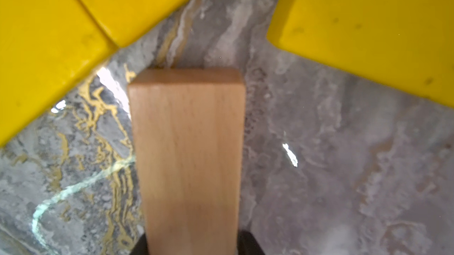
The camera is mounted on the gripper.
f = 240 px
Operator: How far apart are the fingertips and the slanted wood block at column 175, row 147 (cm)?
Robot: roughly 5.3 cm
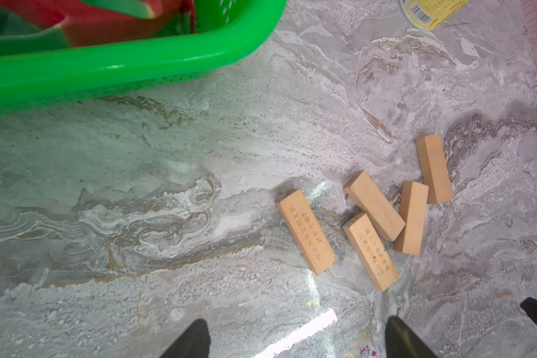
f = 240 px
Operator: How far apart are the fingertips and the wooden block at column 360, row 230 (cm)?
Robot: roughly 16.0 cm
